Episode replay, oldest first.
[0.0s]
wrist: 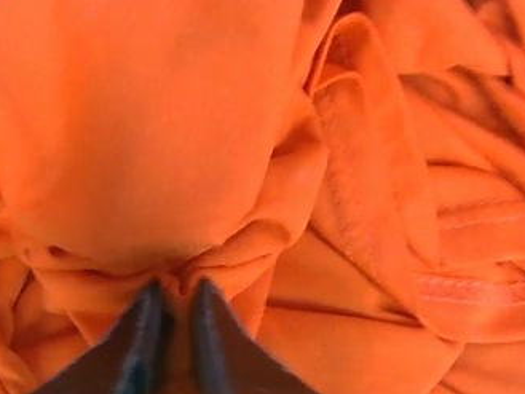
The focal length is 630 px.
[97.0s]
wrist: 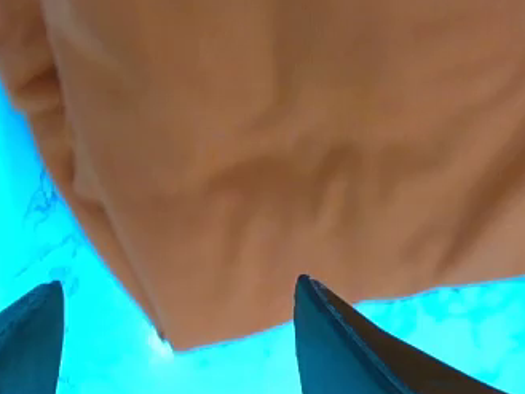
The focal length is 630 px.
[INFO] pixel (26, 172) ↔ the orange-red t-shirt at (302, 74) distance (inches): 3.7
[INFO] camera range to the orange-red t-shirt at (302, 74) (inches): 6.9
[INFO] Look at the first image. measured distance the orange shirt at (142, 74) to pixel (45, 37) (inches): 0.8
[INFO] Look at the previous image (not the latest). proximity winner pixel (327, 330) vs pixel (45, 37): pixel (45, 37)
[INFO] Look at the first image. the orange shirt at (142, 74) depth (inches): 4.9
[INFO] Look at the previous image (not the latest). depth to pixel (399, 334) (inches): 6.8
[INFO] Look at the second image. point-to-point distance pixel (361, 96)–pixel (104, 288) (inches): 4.4
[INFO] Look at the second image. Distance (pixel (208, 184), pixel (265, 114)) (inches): 1.0
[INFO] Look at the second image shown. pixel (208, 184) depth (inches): 7.3
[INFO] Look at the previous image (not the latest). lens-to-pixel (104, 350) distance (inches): 3.8
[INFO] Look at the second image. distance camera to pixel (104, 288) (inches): 8.7
